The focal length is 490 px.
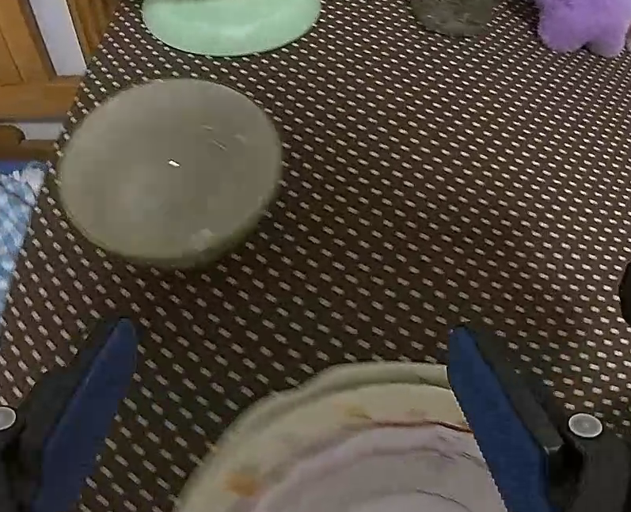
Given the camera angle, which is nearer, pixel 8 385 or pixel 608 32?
pixel 8 385

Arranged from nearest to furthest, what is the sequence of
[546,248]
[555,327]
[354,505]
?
[354,505], [555,327], [546,248]

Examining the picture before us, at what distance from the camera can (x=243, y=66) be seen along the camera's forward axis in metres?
0.382

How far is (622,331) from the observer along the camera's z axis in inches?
11.76

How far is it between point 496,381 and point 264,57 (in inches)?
14.26

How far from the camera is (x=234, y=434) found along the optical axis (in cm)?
21.9

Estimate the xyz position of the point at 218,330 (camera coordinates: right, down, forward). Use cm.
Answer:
(-5.6, 4.4, 27.8)

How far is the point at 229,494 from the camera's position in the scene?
0.200m

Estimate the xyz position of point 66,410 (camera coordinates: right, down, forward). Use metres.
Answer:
(-0.045, 0.030, 0.078)

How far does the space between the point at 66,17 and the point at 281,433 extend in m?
0.549

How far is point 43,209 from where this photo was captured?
0.300 m

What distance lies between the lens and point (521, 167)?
356 millimetres

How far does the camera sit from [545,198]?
0.346 metres

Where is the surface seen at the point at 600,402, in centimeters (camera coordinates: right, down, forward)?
(18.9, 10.3, 27.4)

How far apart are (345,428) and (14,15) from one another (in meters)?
0.589

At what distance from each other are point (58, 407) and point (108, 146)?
22.1 cm

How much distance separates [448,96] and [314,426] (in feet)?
0.962

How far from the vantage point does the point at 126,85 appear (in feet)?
1.175

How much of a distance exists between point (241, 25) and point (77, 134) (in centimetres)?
19.9

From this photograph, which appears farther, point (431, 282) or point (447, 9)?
point (447, 9)

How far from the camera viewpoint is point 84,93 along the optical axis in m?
0.351

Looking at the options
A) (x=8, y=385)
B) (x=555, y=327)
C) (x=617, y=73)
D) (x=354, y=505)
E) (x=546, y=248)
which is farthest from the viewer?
(x=617, y=73)

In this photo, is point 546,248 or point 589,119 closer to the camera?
point 546,248
